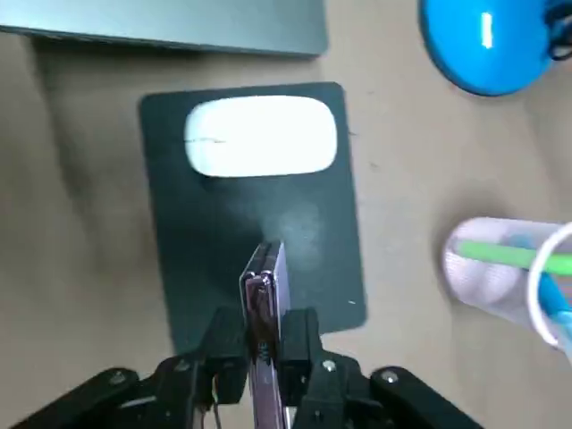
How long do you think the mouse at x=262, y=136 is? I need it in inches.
approx. 4.5 inches
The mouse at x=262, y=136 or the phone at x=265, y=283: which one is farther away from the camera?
the mouse
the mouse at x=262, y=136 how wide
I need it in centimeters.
approx. 5.7 centimeters
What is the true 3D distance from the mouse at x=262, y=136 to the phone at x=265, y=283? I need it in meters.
approx. 0.147 meters
